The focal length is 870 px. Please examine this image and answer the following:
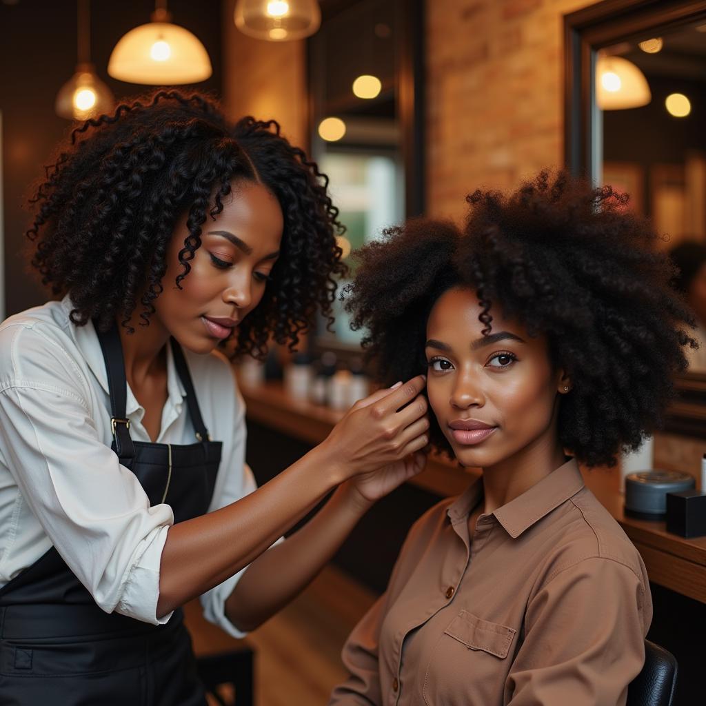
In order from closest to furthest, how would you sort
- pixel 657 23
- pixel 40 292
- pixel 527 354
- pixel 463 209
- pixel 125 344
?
pixel 527 354, pixel 125 344, pixel 657 23, pixel 463 209, pixel 40 292

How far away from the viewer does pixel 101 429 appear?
4.65ft

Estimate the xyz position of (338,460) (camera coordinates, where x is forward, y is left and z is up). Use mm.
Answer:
(1291, 21, -159)

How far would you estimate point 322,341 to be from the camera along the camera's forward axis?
4.10 meters

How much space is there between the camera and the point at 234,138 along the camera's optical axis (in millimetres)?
1551

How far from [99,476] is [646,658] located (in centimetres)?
77

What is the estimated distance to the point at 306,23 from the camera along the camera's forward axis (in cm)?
248

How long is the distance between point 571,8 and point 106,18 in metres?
3.67

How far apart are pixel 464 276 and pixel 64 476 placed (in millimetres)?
633

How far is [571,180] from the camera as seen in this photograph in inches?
50.7

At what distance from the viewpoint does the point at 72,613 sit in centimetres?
140

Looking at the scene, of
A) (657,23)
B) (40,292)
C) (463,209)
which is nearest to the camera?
(657,23)

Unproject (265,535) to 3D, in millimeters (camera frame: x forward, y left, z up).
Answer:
(1254, 125, -262)

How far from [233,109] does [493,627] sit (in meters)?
4.95

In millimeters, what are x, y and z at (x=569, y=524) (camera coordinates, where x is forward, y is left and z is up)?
(1212, -301, -238)

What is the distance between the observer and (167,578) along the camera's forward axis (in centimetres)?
123

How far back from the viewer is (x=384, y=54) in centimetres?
340

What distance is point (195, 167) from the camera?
1391 millimetres

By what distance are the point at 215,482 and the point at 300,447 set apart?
225cm

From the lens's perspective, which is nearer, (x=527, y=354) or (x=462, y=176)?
(x=527, y=354)

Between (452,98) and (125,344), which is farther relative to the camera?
(452,98)

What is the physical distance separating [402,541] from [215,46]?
3.65 metres

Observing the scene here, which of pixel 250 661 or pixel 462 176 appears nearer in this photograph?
pixel 250 661
